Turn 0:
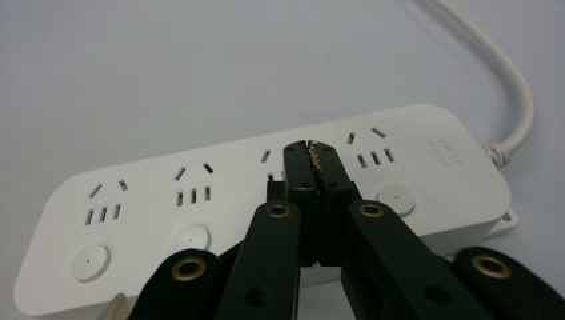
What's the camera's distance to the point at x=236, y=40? 0.268 m
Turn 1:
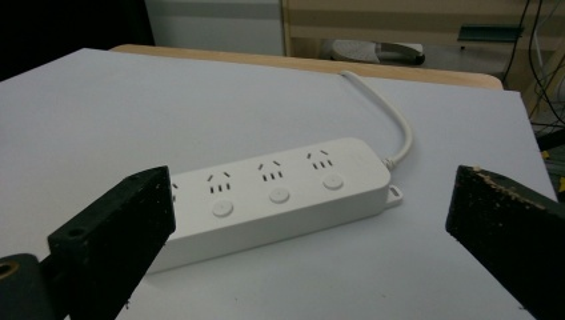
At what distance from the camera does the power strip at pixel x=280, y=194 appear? 0.212 m
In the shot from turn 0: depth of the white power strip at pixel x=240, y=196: 0.125 m
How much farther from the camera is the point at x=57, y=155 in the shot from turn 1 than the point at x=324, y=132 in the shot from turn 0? 0.182 m
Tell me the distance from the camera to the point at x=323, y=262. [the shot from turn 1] 0.205 m
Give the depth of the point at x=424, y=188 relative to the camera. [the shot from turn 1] 0.250 m
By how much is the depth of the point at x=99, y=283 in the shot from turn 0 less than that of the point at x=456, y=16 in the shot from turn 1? 1.008 m
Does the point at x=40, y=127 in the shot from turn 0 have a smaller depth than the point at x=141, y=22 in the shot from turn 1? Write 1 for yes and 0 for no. 1
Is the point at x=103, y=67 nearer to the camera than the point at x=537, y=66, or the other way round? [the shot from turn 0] the point at x=537, y=66
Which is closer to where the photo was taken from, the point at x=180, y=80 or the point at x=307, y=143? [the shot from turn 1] the point at x=307, y=143
